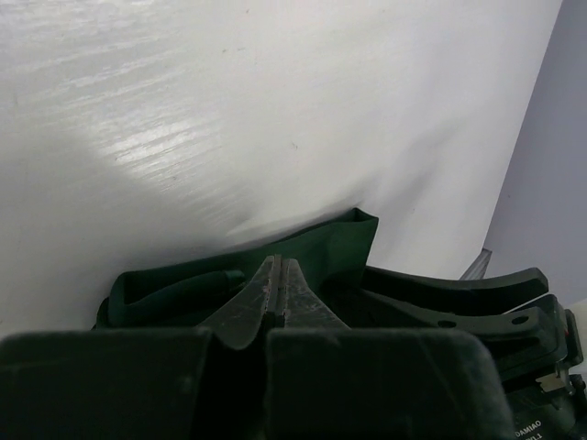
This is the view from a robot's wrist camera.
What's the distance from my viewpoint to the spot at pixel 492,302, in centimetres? 21.0 cm
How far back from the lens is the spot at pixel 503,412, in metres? 0.030 m
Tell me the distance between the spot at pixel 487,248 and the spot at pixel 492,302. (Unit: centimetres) 49.8 cm
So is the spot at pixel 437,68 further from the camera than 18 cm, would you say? yes
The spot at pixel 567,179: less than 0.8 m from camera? yes
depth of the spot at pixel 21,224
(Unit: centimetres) 10.1 cm
